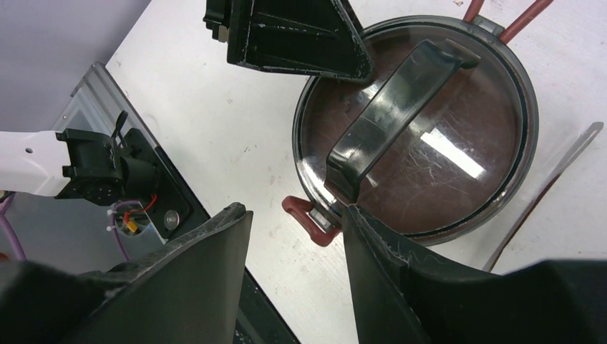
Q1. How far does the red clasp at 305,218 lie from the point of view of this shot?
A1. I'd estimate 18.3 centimeters.

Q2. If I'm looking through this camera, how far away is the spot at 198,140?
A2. 48.4 centimeters from the camera.

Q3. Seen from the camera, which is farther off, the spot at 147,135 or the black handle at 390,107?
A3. I think the spot at 147,135.

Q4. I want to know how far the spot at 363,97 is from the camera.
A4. About 20.8 centimeters from the camera.

